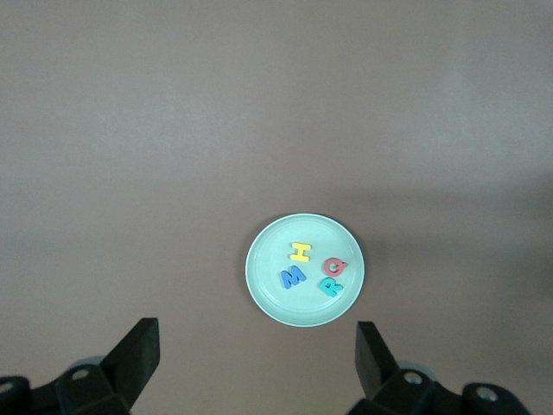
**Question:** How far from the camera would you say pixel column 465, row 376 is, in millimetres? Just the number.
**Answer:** 617

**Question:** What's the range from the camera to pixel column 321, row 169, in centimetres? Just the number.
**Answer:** 55.9

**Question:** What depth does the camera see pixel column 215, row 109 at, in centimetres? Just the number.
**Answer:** 54.5

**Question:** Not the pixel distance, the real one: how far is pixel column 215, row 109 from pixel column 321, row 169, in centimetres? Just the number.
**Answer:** 20.0

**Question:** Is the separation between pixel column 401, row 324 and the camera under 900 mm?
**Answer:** yep

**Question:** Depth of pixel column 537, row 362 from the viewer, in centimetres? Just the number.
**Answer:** 61.2

